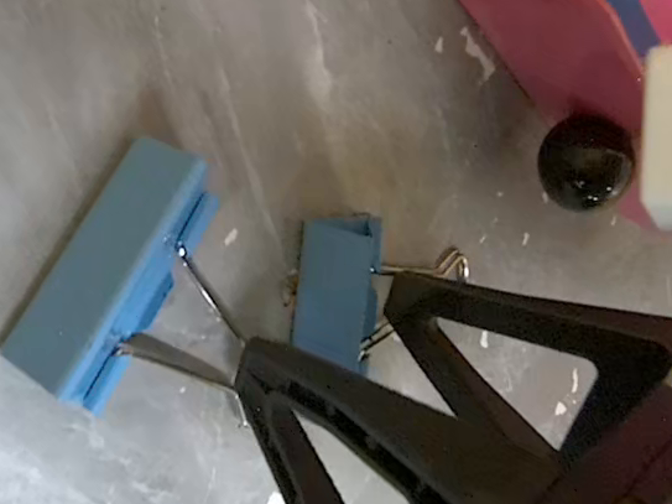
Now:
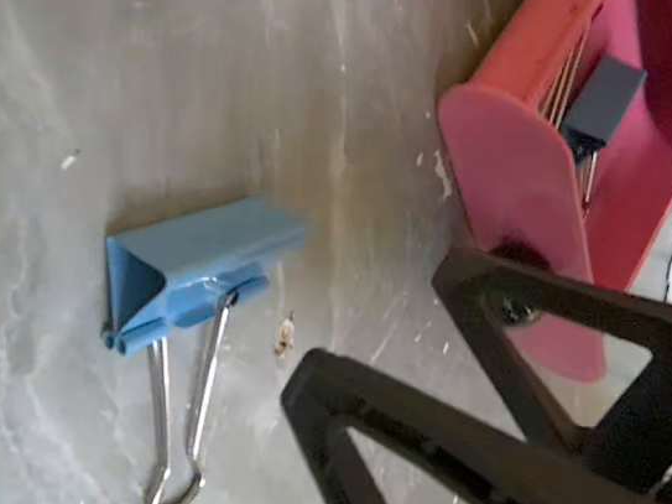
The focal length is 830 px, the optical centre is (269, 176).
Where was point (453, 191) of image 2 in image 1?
[496, 67]
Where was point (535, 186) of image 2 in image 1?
[590, 47]
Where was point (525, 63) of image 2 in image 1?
out of view
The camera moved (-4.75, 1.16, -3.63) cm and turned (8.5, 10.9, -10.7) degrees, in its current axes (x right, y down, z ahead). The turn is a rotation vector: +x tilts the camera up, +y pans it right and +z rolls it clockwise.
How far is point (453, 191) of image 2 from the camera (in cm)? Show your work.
Same point in image 1: (496, 67)
Lens distortion: small, but non-square pixels can throw off triangulation
Estimated depth ~ 32.0 cm
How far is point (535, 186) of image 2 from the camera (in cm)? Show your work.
Same point in image 1: (590, 47)
Lens distortion: small, but non-square pixels can throw off triangulation
Estimated depth ~ 28.4 cm
